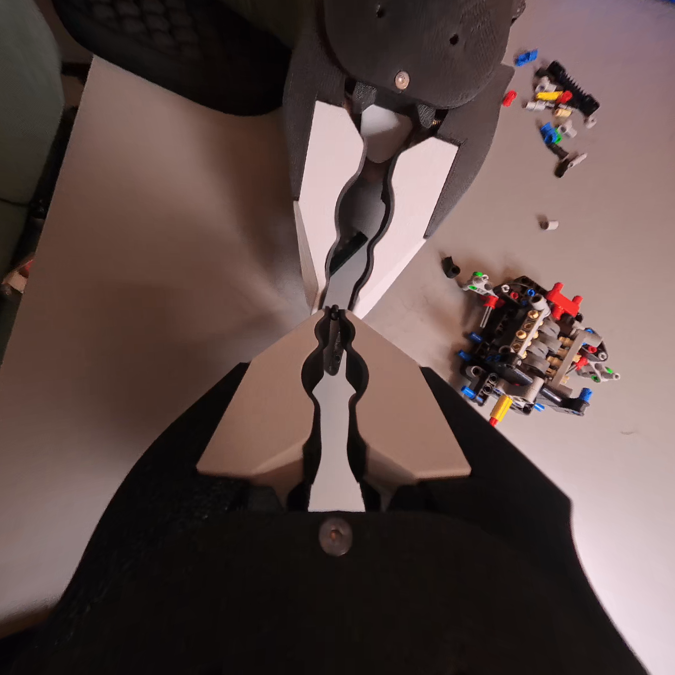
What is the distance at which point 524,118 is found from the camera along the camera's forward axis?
0.795ft

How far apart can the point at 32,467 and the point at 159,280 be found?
0.448ft

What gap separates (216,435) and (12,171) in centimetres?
21.9

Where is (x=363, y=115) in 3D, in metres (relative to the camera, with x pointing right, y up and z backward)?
(0.013, 0.110, -0.141)

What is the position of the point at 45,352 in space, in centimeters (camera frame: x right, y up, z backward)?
(-18.8, -1.0, -18.2)

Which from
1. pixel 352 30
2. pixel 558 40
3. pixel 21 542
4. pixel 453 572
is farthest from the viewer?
pixel 558 40

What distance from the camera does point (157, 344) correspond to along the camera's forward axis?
190 mm

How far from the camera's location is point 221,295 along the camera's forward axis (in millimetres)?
198

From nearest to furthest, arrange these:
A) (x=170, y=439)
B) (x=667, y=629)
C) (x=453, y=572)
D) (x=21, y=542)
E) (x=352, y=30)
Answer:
1. (x=453, y=572)
2. (x=170, y=439)
3. (x=352, y=30)
4. (x=21, y=542)
5. (x=667, y=629)

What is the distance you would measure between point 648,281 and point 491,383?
0.180 meters

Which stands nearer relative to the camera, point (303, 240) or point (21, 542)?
point (303, 240)

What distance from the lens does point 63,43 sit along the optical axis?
213 mm

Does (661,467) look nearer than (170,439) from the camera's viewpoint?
No

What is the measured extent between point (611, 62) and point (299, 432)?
42.2cm

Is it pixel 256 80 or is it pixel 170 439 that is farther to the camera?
pixel 256 80

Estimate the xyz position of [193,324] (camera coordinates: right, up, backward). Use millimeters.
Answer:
(-99, 9, -194)

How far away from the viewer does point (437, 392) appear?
0.085 metres

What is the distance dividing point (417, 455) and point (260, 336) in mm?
152

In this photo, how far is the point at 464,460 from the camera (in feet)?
0.217

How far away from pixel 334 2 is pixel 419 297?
0.512ft

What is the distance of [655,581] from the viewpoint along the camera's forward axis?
201 millimetres

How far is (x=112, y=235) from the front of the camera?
0.196 meters

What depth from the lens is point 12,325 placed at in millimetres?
185
